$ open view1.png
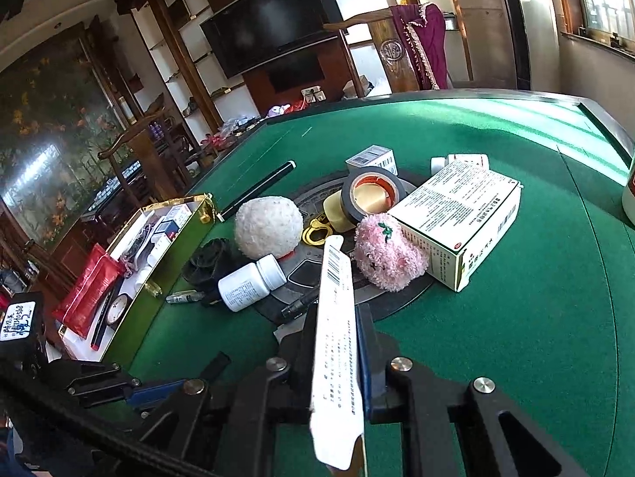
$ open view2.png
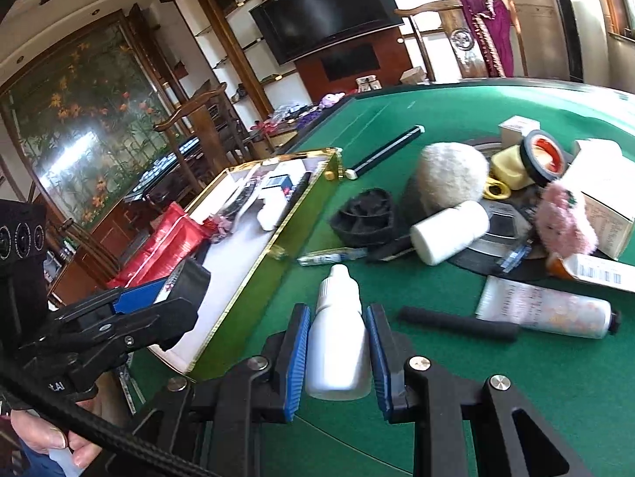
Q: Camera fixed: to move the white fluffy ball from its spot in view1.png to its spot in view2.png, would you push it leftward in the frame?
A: No
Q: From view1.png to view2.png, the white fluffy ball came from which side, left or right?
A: Left
